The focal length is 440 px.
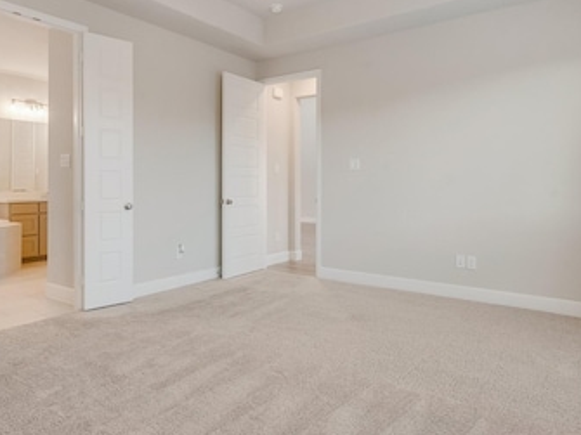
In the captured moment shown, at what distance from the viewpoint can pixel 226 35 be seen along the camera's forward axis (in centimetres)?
474

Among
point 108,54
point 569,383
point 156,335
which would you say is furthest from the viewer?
point 108,54

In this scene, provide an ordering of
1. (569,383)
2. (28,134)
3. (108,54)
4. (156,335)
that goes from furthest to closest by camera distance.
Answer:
1. (28,134)
2. (108,54)
3. (156,335)
4. (569,383)

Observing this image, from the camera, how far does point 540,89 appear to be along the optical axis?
13.5 ft

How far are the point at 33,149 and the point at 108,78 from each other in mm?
4013

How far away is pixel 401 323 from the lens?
148 inches

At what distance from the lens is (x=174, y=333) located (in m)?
3.29

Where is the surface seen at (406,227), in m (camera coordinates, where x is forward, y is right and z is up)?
(4.89, 1.19, -0.09)

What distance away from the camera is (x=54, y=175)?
422 cm

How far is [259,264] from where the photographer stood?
5785mm

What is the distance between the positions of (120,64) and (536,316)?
4341 millimetres

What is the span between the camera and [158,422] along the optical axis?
6.85 ft

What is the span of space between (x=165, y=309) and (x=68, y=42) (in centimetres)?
277

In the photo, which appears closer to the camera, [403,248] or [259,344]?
[259,344]

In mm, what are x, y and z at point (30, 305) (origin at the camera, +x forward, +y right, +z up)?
(3958, -2484, -835)

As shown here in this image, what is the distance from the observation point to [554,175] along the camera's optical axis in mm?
4138

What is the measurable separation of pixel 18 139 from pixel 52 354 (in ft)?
17.3

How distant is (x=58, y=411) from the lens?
2124mm

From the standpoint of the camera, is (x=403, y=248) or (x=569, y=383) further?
(x=403, y=248)

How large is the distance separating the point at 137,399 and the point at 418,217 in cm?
343

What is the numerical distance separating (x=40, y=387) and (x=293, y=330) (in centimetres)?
179

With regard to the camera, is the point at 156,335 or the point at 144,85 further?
the point at 144,85

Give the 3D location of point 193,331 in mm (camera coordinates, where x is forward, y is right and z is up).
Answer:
(3337, -764, -863)
